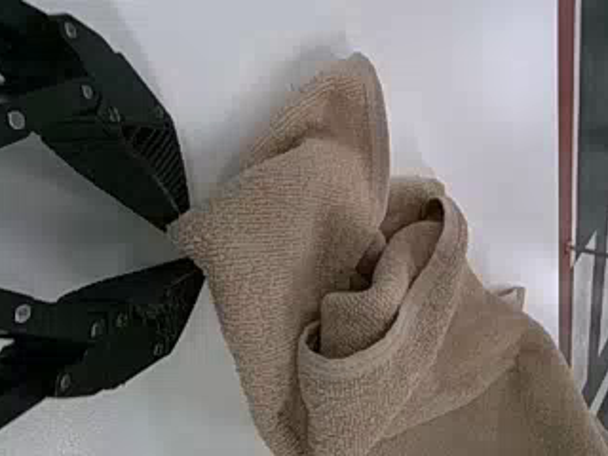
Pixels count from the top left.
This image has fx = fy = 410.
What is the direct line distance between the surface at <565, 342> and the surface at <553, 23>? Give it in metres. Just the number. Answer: 4.163
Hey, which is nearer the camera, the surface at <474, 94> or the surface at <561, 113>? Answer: surface at <474, 94>
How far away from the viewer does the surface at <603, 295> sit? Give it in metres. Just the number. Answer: 4.363
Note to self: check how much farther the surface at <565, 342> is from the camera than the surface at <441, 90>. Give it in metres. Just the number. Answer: 3.360
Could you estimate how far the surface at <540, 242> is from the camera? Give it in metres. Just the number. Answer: 0.493
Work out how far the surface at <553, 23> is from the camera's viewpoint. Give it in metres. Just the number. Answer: 0.394
